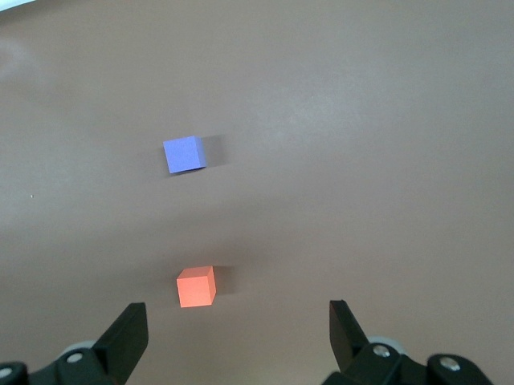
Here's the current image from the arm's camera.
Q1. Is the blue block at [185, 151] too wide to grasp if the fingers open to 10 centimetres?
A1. no

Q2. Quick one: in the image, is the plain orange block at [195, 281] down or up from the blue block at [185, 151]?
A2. down

